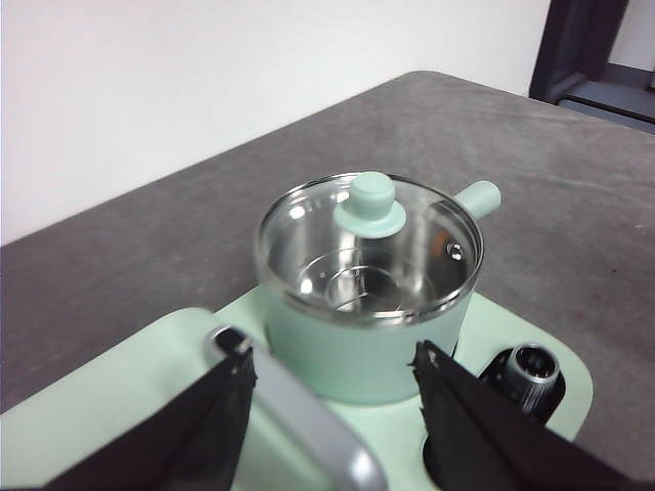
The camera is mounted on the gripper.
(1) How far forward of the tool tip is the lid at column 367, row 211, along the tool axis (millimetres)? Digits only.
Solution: 184
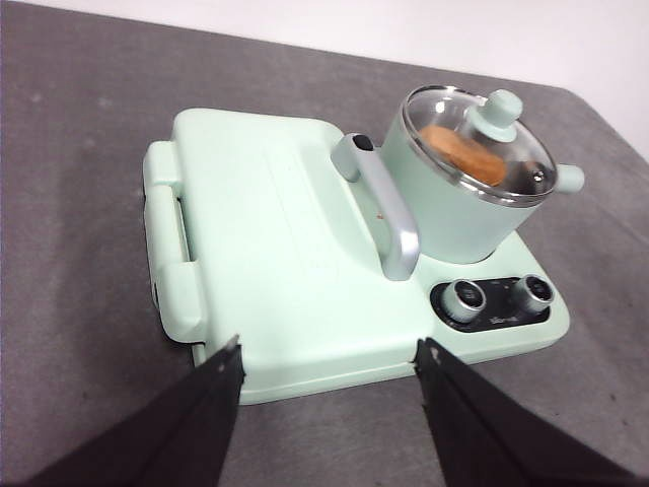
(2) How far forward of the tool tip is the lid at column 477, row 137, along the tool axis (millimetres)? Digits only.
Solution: 312
